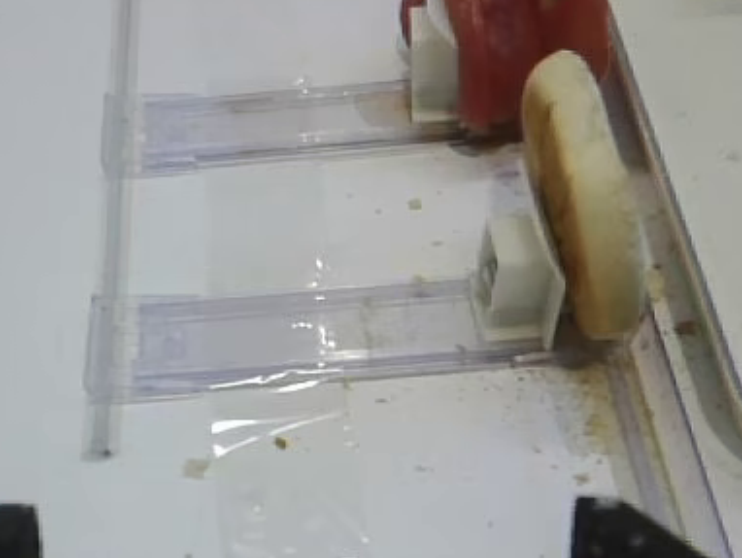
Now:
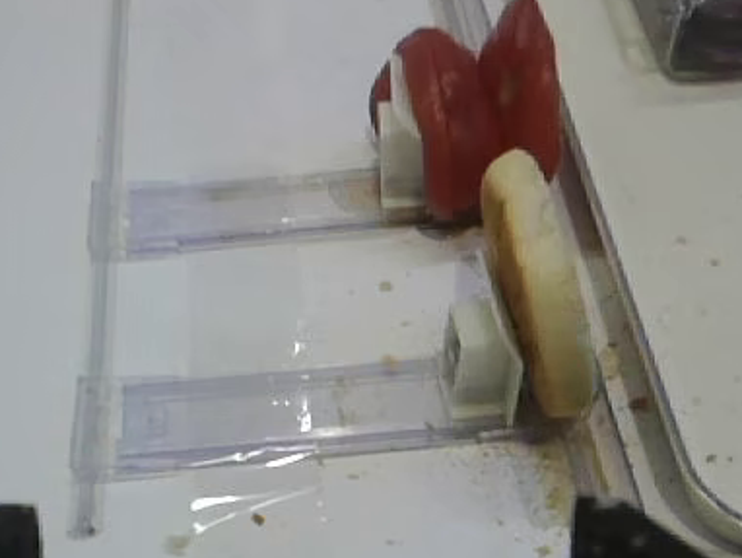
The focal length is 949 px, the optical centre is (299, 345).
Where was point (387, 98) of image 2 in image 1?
[420, 2]
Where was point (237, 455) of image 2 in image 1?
[259, 378]
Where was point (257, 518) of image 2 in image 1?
[279, 442]
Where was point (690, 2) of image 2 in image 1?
out of view
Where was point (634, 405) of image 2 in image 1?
[680, 329]
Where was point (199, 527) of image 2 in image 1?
[219, 451]
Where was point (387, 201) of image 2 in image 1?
[418, 114]
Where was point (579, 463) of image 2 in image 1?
[621, 389]
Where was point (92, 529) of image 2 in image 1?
[108, 452]
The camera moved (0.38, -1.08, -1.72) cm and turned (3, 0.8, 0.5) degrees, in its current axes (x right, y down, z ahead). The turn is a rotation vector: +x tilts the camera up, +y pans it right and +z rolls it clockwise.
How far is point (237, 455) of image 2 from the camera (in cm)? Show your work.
Match in image 1: (259, 378)
Lens distortion: small
With the camera's turn undone = (259, 378) rotated by (-3, -0.8, -0.5) degrees = (246, 428)
Shift in y = 428 - 455 = -27 px
Pixels from centre = 428 - 345 = 83 px
Depth = (focal length * move down - pixels from centre * move ahead) / shift = (949 * (-1.08) - 83 * (-1.72)) / (-27) = (-1024.92 - (-142.76)) / (-27) = -882.16 / (-27) = 32.7 cm
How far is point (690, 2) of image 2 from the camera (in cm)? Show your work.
Match in image 1: out of view, so can't triangulate
Depth by eye: about 39.6 cm
